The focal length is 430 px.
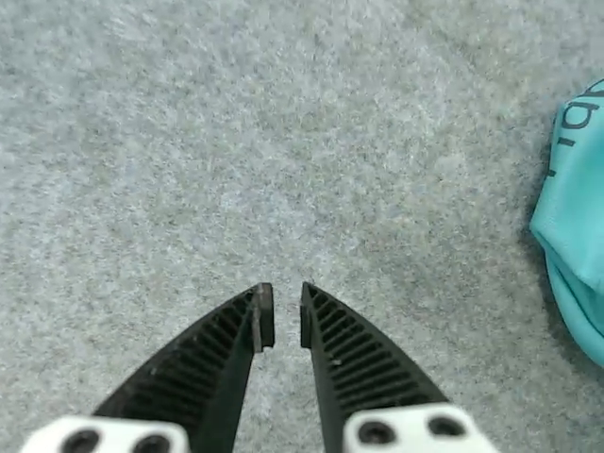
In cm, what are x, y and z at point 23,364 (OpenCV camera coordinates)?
(-12.8, 6.8, 20.6)

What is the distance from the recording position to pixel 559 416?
20.7 cm

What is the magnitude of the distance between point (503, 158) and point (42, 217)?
0.684ft

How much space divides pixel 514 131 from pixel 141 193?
6.62 inches

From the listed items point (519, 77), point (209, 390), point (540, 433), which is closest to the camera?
point (209, 390)

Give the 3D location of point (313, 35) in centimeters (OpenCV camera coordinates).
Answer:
(1.0, -8.0, 18.5)

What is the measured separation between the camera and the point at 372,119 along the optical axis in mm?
189

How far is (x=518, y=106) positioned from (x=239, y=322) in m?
0.155

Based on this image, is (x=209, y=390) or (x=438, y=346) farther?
(x=438, y=346)

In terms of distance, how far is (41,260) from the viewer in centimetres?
19.9

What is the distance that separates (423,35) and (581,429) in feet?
0.661

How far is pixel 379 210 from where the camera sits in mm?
194

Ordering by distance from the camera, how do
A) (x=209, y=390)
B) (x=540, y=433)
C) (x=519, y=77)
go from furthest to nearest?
(x=540, y=433) > (x=519, y=77) > (x=209, y=390)

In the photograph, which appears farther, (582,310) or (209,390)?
(582,310)

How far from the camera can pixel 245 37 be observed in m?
0.186

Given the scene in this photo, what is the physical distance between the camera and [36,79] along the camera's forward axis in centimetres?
18.9

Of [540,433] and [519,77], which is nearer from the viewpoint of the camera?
[519,77]

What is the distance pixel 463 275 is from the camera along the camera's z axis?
0.648 ft

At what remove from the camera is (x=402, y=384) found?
8.6 cm

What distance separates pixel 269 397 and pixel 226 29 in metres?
0.169

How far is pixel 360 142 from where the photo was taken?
0.626ft

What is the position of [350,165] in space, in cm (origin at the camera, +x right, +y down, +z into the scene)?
(2.7, -2.5, 19.2)

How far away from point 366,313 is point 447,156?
0.080m
